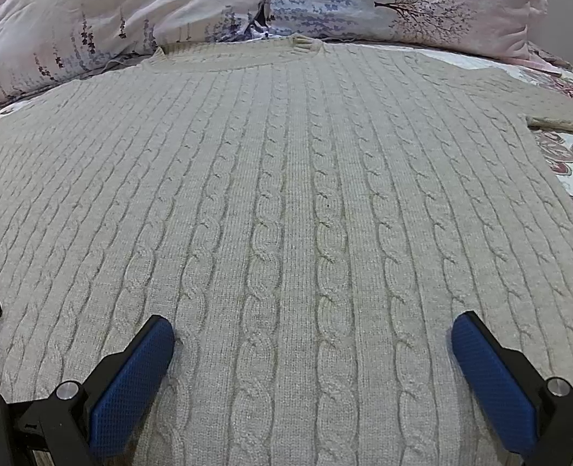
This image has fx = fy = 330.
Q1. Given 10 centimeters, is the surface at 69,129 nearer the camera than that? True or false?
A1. False.

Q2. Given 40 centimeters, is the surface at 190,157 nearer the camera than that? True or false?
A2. True.

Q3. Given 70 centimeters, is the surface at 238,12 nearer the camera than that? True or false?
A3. True.

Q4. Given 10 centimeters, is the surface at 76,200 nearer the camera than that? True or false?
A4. False.

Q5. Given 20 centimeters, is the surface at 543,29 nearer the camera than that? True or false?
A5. False.

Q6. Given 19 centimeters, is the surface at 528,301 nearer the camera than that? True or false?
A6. True.

